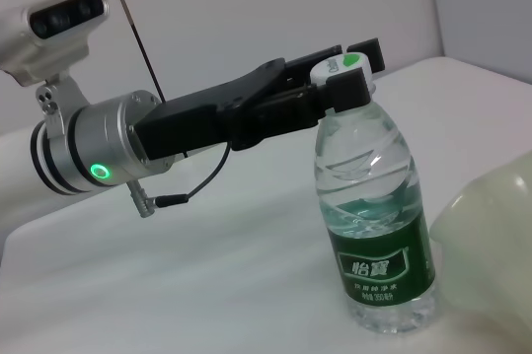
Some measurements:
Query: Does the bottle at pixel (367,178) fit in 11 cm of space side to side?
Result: Yes.
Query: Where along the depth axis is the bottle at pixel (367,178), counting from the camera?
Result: 33.6 cm.
